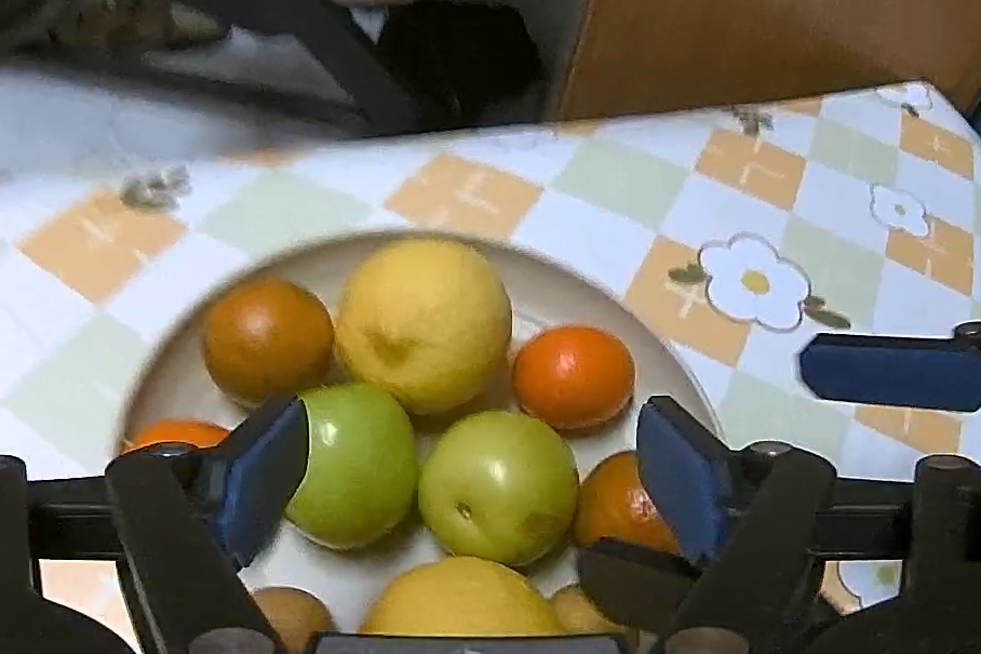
Should I advise someone starting from the yellow fruit at (424, 316) to search to the left in the image for the orange at (574, 374)?
Options: no | yes
Answer:
no
Would the orange at (574, 374) have a smaller row number than the green fruit at (358, 486) in an image array where row 0 is the top?
Options: no | yes
Answer:
yes
Suppose a haze effect is added that grows stronger toward the bottom of the picture; which of the green fruit at (358, 486) or the yellow fruit at (424, 316) looks hazier?
Options: the yellow fruit | the green fruit
Answer:
the green fruit
To bring the orange at (574, 374) horizontally closer to the yellow fruit at (424, 316), is moving it rightward in the image the wrong way?
Options: yes | no
Answer:
yes
